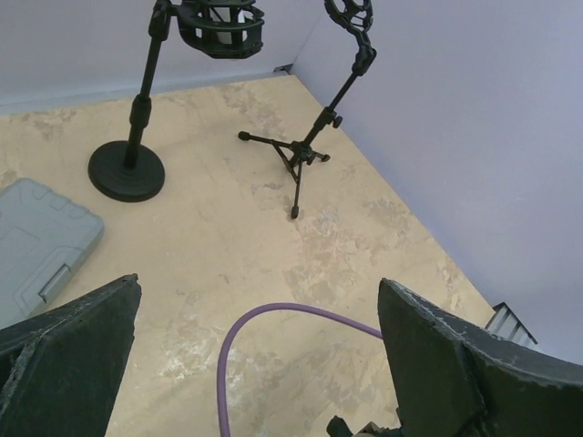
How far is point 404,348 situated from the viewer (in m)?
0.119

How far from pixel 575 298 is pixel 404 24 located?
60.9 cm

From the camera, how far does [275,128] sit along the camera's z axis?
811 mm

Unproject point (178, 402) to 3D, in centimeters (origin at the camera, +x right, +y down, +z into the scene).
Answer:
(-13.3, 21.5, 44.9)

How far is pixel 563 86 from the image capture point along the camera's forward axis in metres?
0.637

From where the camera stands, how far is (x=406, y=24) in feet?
2.536

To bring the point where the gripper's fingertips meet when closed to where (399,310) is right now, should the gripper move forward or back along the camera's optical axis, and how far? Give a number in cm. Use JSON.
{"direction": "back", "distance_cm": 2.5}

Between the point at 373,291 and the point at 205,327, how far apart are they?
31.1cm

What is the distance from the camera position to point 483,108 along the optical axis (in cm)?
72.8

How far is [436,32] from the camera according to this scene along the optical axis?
73.9 cm

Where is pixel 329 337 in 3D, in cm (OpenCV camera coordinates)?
(5.7, 18.0, 59.3)

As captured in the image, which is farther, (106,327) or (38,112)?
(38,112)

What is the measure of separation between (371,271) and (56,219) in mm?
502

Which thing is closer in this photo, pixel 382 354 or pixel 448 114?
pixel 382 354

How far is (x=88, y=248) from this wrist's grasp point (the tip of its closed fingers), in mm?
388

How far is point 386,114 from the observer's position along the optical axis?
0.862m

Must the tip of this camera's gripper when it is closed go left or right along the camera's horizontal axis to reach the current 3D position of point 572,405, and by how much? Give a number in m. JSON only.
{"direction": "right", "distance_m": 0.051}

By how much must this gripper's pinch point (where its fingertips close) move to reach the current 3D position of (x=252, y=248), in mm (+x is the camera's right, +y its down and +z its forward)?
(-49, 21, 471)

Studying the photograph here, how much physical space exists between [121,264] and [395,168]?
0.619m

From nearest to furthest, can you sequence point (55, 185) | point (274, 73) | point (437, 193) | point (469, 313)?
point (55, 185) → point (469, 313) → point (437, 193) → point (274, 73)

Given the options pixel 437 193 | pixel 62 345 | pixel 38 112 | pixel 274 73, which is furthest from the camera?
pixel 274 73

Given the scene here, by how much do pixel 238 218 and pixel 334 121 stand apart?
0.227 metres

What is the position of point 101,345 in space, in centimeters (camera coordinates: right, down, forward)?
(-5.5, 3.6, 11.0)

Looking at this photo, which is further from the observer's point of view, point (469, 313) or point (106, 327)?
point (469, 313)

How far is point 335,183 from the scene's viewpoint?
2.631ft

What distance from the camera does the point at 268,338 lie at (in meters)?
0.546

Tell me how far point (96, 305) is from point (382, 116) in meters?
0.843
